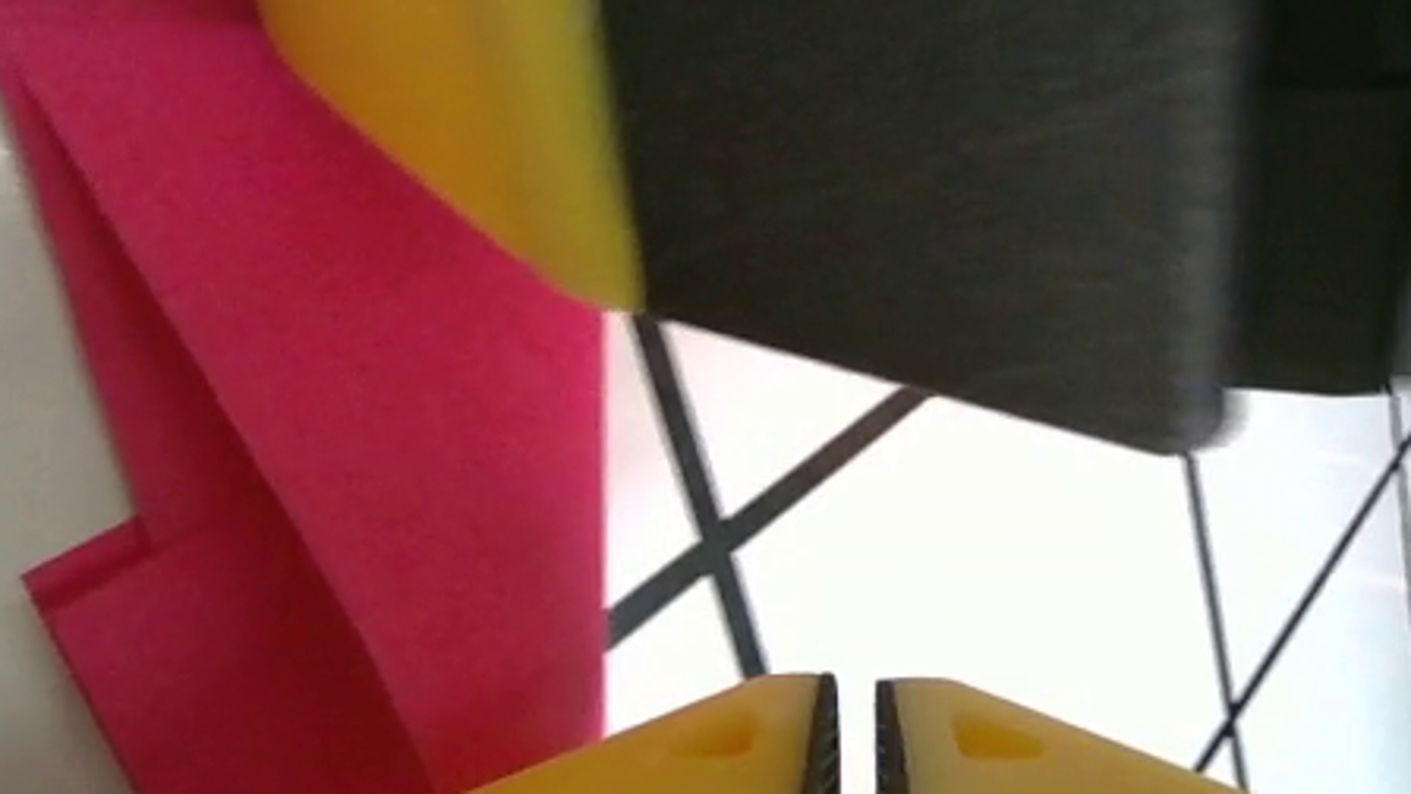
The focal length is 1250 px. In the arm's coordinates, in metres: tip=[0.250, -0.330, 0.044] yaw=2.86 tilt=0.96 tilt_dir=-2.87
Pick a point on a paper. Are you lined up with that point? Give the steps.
Paper: pixel (338, 625)
Going straight down, the gripper lands at: (576, 643)
Offset right in the picture ~ -0.023 m
Offset up in the picture ~ 0.007 m
Picture right, in the arm's axes = (cos(yaw), sin(yaw)) = (cos(2.86), sin(2.86)) = (-0.961, 0.278)
Picture up, in the arm's axes = (-sin(yaw), cos(yaw)) = (-0.278, -0.961)
Move = offset right * picture right + offset up * picture up = -0.023 * (-0.961, 0.278) + 0.007 * (-0.278, -0.961) = (0.020, -0.013) m
Goal = tip + move = (0.250, -0.330) + (0.020, -0.013) = (0.270, -0.343) m
Distance to move = sqrt(0.020**2 + (-0.013)**2) = 0.024 m
Lined up (within 0.02 m)? 0.024 >= 0.02, so no
